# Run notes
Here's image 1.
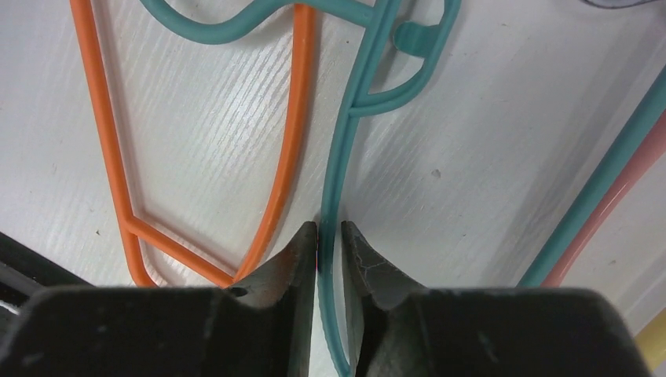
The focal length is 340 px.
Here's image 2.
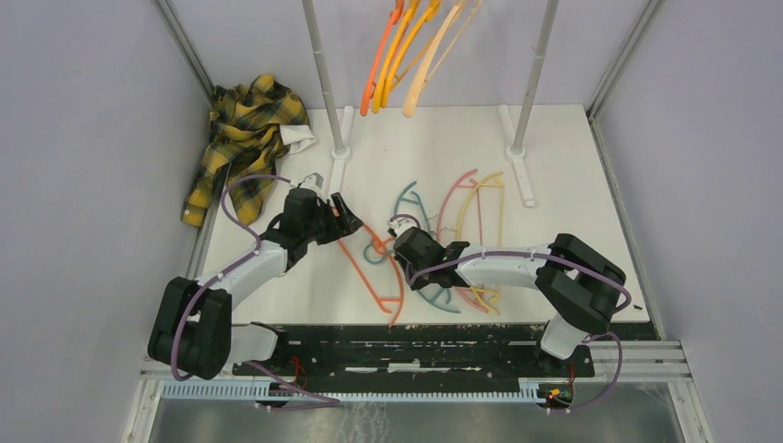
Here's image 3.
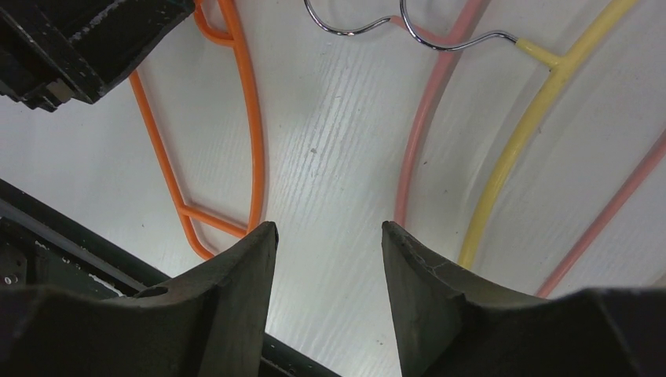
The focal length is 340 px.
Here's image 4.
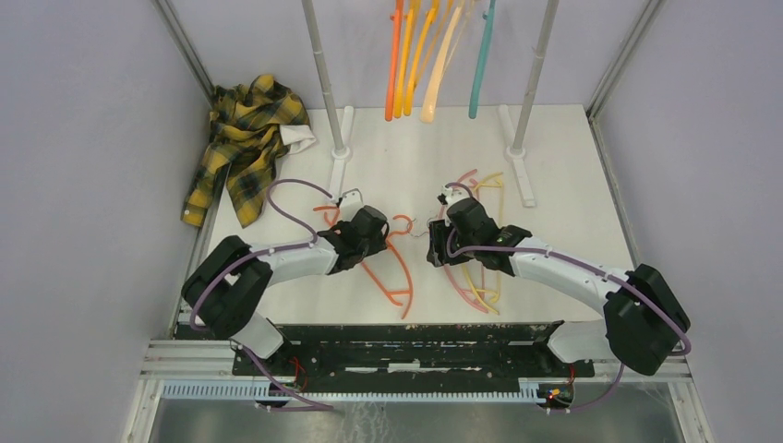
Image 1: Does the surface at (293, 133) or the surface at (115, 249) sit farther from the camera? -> the surface at (115, 249)
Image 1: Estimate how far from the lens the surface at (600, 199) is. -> 132 millimeters
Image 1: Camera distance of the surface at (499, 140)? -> 133 millimeters
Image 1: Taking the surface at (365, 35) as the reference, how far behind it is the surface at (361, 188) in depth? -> 27 millimeters
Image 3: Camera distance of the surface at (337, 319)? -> 244 millimeters
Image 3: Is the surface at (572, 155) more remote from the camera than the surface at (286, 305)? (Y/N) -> N
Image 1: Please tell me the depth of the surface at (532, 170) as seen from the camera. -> 135 millimeters
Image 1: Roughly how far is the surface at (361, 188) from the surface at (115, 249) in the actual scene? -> 131 millimeters
